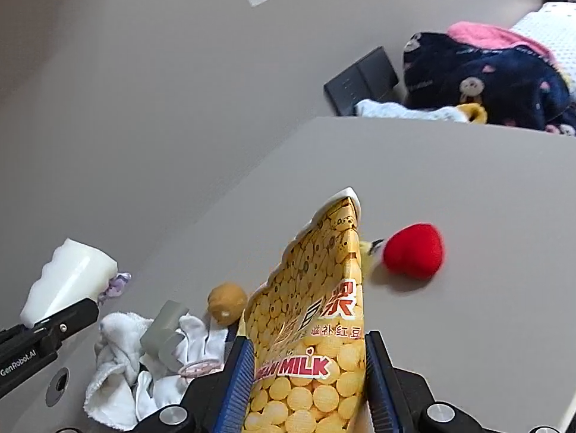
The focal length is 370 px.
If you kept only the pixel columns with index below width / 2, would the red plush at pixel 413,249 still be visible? no
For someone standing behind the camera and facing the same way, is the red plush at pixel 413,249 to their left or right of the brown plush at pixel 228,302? right
